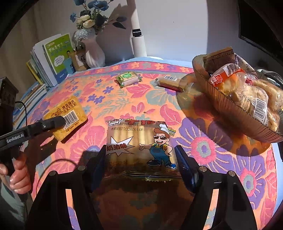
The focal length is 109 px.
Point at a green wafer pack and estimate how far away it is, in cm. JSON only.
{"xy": [127, 78], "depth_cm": 26.1}
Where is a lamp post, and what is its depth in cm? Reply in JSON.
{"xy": [139, 42], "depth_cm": 32.4}
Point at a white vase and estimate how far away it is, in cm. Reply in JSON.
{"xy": [93, 52], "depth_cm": 38.5}
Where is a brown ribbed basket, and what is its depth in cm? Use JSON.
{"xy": [230, 113], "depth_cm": 10.3}
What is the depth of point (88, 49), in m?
0.373
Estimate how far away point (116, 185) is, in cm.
11.5
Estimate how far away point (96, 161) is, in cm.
8.5
